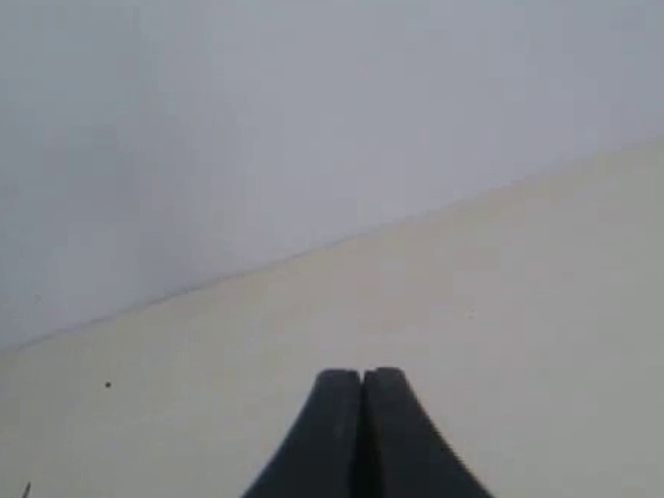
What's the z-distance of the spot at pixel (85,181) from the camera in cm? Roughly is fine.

63

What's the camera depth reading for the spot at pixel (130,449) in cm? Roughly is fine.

52

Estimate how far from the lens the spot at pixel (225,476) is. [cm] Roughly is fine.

47

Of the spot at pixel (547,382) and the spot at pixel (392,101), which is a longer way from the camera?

spot at pixel (392,101)

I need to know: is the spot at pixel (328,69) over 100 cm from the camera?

no

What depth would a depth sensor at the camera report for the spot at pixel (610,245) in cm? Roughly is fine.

52

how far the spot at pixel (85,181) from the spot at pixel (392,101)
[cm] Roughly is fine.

26

